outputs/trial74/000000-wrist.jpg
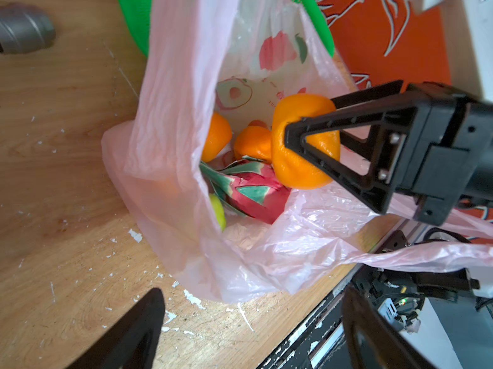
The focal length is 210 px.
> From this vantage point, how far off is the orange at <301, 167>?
about 7.3 inches
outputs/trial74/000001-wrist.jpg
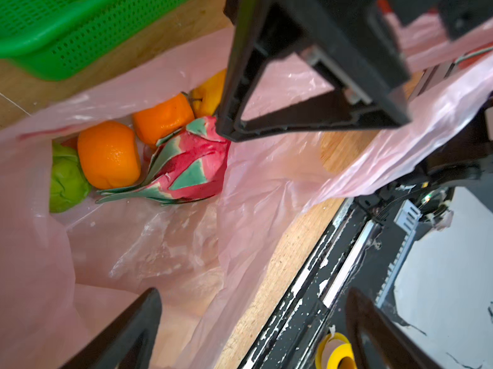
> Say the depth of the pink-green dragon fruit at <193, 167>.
about 8.8 inches
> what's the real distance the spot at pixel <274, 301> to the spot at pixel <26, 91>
about 16.9 inches
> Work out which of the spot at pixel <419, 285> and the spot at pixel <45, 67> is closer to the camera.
the spot at pixel <45, 67>
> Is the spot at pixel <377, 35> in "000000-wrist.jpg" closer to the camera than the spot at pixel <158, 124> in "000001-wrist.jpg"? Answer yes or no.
no
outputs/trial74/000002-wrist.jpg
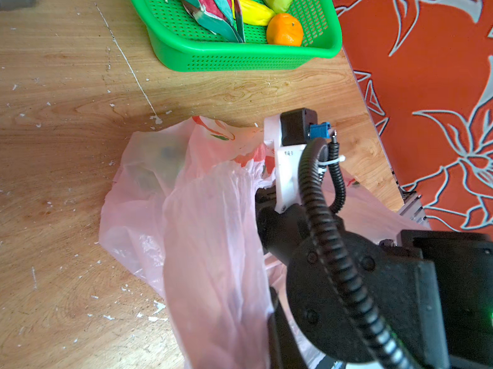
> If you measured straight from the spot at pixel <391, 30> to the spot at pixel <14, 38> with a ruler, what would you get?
about 29.9 inches
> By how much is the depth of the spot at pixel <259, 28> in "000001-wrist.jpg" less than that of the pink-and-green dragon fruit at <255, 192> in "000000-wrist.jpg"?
8.7 inches
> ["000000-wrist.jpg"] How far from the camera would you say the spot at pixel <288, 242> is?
about 9.2 inches
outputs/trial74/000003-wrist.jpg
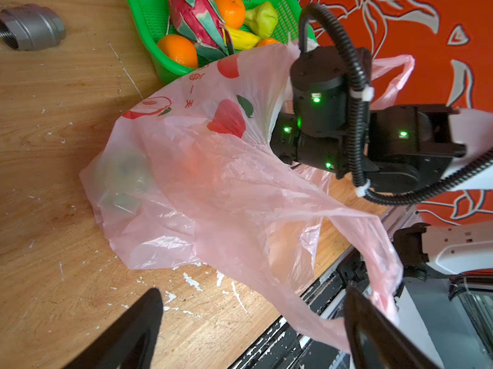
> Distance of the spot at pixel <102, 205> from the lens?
about 9.7 inches
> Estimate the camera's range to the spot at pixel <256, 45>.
about 19.0 inches
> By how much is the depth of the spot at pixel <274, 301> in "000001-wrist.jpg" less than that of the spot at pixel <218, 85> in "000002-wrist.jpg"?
2.8 inches
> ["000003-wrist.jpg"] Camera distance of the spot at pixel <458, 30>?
about 18.3 inches
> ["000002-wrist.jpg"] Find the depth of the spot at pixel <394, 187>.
about 22.7 inches
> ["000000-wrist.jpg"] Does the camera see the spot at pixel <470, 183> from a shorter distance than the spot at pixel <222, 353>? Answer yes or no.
yes
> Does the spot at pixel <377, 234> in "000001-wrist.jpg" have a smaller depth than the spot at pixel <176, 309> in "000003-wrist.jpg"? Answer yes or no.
no
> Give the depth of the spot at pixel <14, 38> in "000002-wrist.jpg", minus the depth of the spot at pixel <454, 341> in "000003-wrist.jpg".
-12.2 inches
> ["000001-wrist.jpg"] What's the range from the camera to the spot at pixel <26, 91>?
about 11.1 inches
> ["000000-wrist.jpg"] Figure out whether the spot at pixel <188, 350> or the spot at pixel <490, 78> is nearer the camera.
the spot at pixel <490, 78>
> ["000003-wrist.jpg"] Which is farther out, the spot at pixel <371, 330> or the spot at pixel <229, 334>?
the spot at pixel <229, 334>
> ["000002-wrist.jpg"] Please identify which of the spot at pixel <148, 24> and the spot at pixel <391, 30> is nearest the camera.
the spot at pixel <148, 24>
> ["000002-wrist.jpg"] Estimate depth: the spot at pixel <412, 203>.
about 23.7 inches
